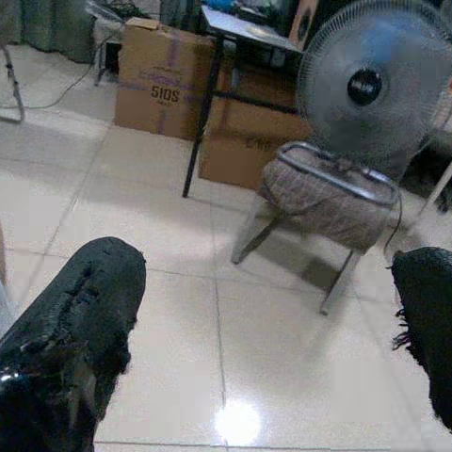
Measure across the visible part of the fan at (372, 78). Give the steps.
Physical span ≈ 44.8 cm
Endpoints: (308, 48), (449, 114)
Span in pixels = √((449 − 308)² + (114 − 48)²) = 156 px
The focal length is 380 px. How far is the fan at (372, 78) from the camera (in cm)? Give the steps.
Depth = focal length × physical span ÷ span in pixels = 380 × 44.8 ÷ 156 = 109.1 cm
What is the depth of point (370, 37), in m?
1.020
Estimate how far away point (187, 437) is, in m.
0.846
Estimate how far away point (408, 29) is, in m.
1.008
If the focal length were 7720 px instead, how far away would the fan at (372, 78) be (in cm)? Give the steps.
Depth = focal length × physical span ÷ span in pixels = 7720 × 44.8 ÷ 156 = 2217.0 cm
